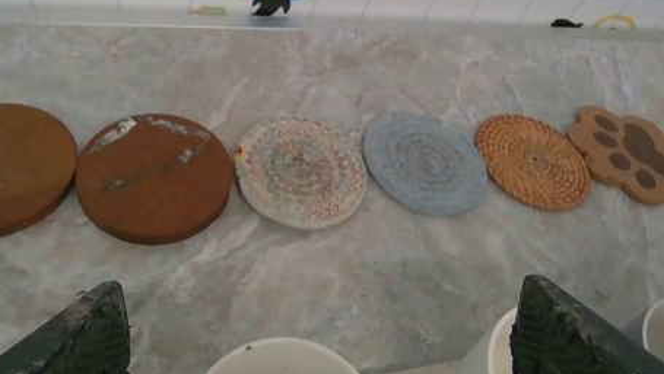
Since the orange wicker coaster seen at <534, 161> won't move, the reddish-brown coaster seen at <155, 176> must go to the right in the image to meet it.
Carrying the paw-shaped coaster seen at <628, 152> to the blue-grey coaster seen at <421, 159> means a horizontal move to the left in the frame.
